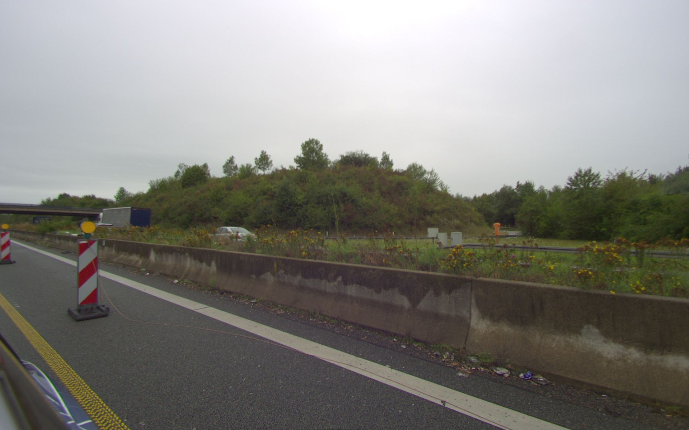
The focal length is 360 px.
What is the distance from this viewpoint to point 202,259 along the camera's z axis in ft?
27.4

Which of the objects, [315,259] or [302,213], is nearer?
[315,259]

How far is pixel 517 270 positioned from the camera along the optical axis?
4.47m

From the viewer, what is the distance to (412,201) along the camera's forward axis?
60249 mm

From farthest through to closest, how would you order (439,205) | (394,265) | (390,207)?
(439,205) > (390,207) > (394,265)

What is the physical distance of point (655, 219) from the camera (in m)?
27.5

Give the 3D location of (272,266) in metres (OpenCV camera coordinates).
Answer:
(-1.19, 0.92, 6.43)

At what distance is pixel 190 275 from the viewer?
342 inches

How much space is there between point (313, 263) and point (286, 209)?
5283cm

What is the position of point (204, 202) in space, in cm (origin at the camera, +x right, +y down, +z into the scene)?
(-2672, -211, 7072)

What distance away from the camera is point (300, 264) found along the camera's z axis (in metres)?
5.93

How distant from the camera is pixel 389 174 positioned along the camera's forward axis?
253 ft

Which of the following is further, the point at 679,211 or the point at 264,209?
the point at 264,209

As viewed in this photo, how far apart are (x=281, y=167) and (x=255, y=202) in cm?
1565

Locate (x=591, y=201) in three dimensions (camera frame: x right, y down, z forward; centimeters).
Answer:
(2445, -118, 3467)

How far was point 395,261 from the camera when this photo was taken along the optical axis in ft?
17.8

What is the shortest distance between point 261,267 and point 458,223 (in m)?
62.0

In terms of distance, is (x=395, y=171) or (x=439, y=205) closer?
(x=439, y=205)

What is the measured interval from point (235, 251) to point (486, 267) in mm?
5918

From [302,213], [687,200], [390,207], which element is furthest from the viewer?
[390,207]

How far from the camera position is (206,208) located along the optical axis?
66336 mm

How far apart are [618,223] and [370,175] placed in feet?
139

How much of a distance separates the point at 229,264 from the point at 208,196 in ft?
227
